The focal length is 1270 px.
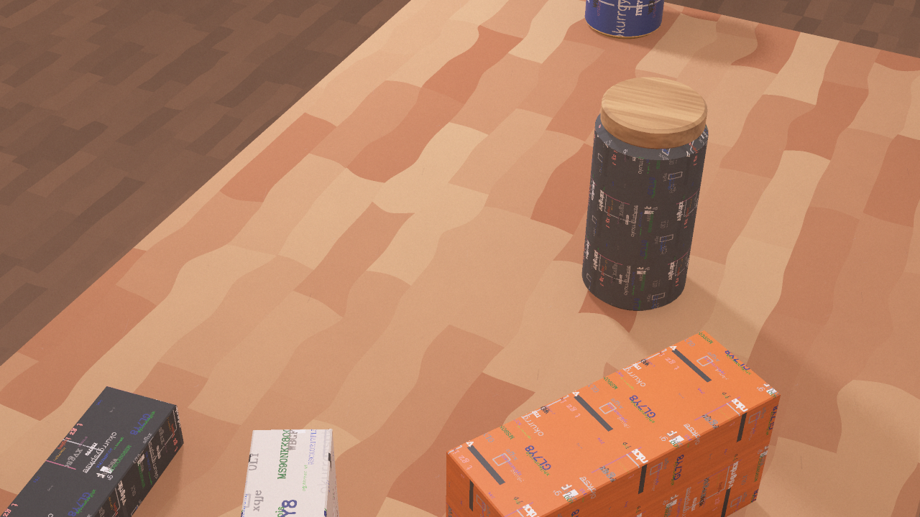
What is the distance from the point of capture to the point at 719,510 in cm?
73.7

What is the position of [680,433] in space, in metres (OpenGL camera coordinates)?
(0.118, -0.094, -0.677)

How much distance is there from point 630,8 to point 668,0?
6.984 feet

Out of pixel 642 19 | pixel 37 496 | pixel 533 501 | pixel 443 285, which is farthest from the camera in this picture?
pixel 642 19

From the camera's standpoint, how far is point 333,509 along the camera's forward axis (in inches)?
22.23

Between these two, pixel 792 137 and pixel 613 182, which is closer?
pixel 613 182

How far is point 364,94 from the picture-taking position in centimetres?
111.8

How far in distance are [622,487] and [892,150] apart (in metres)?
0.526

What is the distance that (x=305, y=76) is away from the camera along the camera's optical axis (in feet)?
9.563

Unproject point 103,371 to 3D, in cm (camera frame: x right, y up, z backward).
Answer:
(-23.6, -7.5, -84.0)

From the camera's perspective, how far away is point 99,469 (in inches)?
28.58

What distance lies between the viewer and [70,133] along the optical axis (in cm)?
271.9

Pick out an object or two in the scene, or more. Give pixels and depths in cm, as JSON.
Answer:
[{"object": "jar", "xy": [644, 192], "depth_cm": 82.2}]

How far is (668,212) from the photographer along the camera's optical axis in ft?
2.735

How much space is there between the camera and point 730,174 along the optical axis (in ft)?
3.365

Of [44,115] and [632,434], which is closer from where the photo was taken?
[632,434]

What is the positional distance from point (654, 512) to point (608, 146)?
0.245 m

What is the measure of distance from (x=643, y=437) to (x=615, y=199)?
0.688ft
